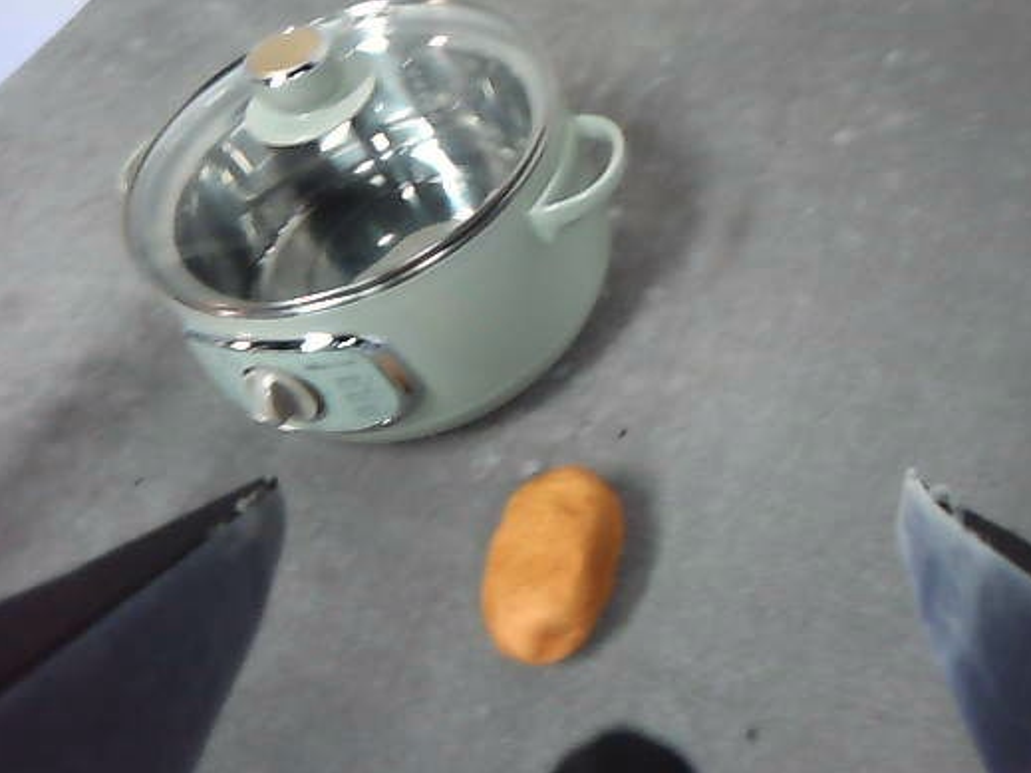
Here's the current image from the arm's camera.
[request] Okay, and how long is the potato located at [553, 555]?
[reply] approx. 8.9 cm
[request] Okay, and how long is the lid located at [372, 132]?
[reply] approx. 22.6 cm
[request] the pot located at [368, 217], width
[reply] approx. 23.9 cm
